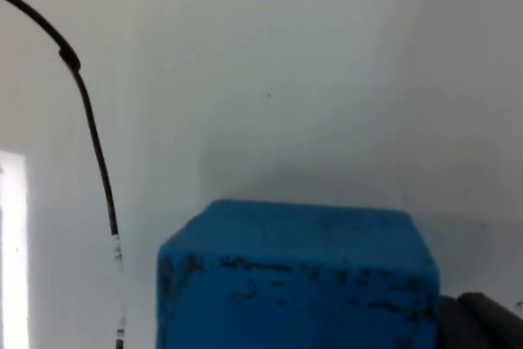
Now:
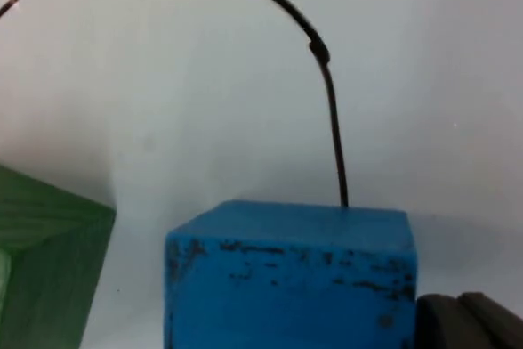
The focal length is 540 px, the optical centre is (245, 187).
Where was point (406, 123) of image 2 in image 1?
[160, 126]
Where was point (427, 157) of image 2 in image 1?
[181, 158]
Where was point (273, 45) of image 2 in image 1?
[29, 53]
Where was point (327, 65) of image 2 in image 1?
[82, 71]
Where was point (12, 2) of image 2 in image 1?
out of view
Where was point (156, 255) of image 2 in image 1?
out of view
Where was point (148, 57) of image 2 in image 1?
out of view
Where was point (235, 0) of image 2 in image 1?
out of view
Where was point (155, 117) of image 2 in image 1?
out of view
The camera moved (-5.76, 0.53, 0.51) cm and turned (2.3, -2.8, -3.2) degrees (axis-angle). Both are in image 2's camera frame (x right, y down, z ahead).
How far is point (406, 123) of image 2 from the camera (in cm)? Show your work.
Same point in image 1: (160, 126)
Lens distortion: small
Corrected for the turn = (160, 126) rotated by (-2.3, 2.8, 3.2) degrees = (190, 144)
Disparity in x = 190 − 406 = -216 px
Pixels from centre = 190 − 245 = -55 px
Depth = (focal length × move right − pixels from centre × move ahead) ÷ disparity = (540 × (-5.76) − (-55) × 0.51) ÷ (-216) = (-3110.4 − (-28.05)) ÷ (-216) = -3082.35 ÷ (-216) = 14.3 cm
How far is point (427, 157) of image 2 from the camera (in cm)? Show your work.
Same point in image 1: (181, 158)
Lens distortion: small
Corrected for the turn = (181, 158) rotated by (-2.3, 2.8, 3.2) degrees = (209, 177)
Disparity in x = 209 − 427 = -218 px
Pixels from centre = 209 − 245 = -36 px
Depth = (focal length × move right − pixels from centre × move ahead) ÷ disparity = (540 × (-5.76) − (-36) × 0.51) ÷ (-218) = (-3110.4 − (-18.36)) ÷ (-218) = -3092.04 ÷ (-218) = 14.2 cm
